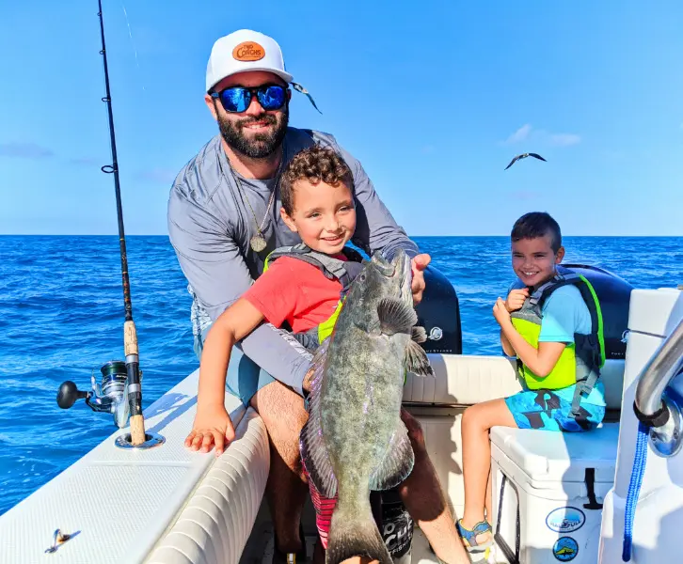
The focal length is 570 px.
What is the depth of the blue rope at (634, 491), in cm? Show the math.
Opposite edges: (644, 425), (623, 561)
True size ≈ 36.5 cm
Apparent size = √((644 − 623)² + (561 − 425)²) = 138 px
Distance from the camera = focal length × true size / apparent size = 570 × 36.5 / 138 = 150.8 cm
